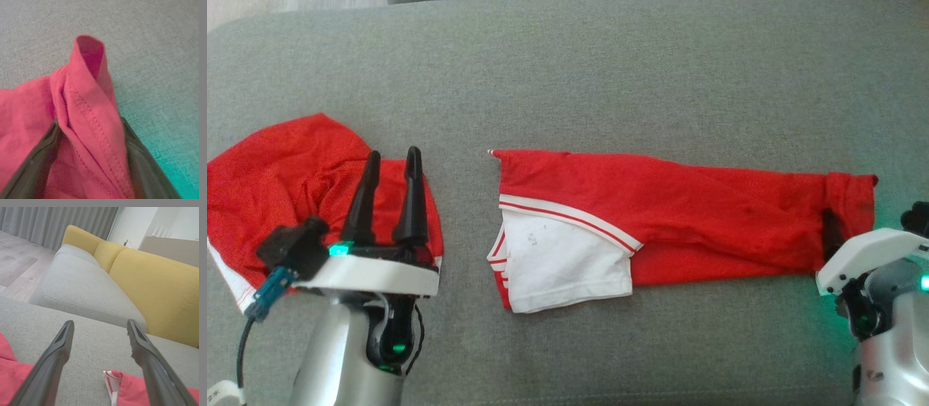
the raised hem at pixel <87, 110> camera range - 0.08 m
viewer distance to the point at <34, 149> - 0.07 m
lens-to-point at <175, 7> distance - 0.14 m
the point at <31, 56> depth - 0.13 m
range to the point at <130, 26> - 0.14 m
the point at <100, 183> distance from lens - 0.07 m
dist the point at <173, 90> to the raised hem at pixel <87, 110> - 0.07 m
